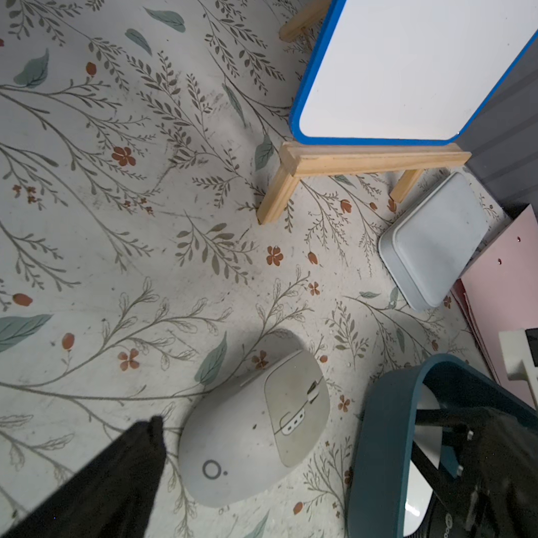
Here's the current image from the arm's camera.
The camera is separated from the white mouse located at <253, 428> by 19.9cm.
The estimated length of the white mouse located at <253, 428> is 10.3cm.
